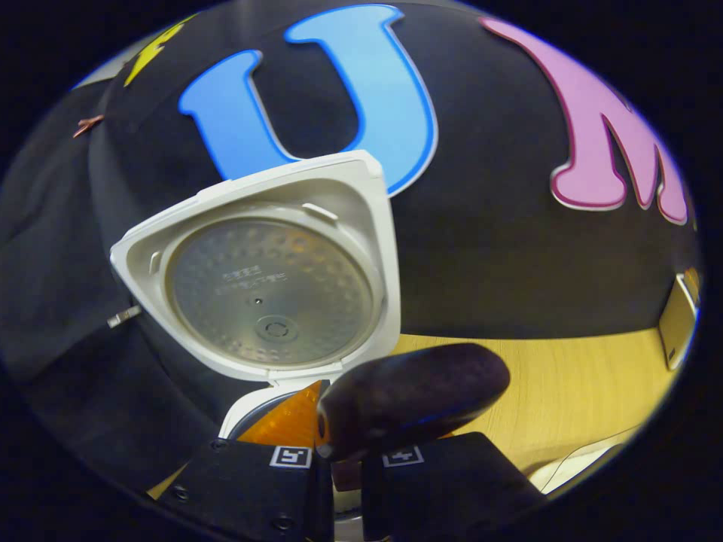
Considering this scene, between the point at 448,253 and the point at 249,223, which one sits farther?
the point at 448,253

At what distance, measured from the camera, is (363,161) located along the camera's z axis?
0.400ft

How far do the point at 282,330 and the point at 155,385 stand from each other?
2.783ft

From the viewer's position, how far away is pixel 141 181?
0.816ft

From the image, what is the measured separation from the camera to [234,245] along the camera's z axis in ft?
0.471

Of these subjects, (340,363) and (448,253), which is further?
(448,253)

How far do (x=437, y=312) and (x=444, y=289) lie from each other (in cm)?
6.4

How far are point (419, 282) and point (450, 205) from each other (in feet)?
0.461

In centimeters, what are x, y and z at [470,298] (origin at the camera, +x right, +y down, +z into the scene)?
(16.4, 4.5, 33.4)

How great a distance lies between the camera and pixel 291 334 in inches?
7.73

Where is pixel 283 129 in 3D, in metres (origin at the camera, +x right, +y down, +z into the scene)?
(-0.081, -0.181, 0.215)

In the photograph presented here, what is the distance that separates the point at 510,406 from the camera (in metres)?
0.282

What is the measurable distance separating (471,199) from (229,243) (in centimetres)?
23.4

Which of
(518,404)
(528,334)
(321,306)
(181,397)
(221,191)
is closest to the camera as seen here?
(221,191)

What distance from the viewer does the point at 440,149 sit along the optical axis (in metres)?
0.201

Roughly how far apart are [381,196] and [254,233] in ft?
0.271

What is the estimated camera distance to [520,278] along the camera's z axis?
276mm

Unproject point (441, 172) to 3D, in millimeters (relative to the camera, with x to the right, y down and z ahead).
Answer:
(84, -115, 220)

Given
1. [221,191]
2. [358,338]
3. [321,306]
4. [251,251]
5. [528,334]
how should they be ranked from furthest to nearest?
[528,334], [358,338], [321,306], [251,251], [221,191]

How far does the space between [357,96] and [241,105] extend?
0.131 m

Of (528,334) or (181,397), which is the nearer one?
(528,334)

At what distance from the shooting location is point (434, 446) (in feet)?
0.223

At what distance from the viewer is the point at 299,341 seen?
0.203 metres
